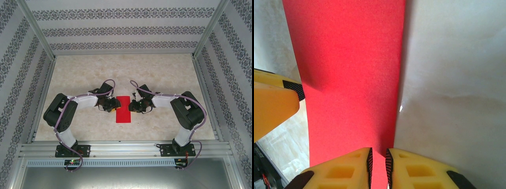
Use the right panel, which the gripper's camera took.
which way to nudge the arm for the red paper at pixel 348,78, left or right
Left, I think.
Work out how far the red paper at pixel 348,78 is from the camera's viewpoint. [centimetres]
The camera is 9.5 cm from the red paper at pixel 348,78.
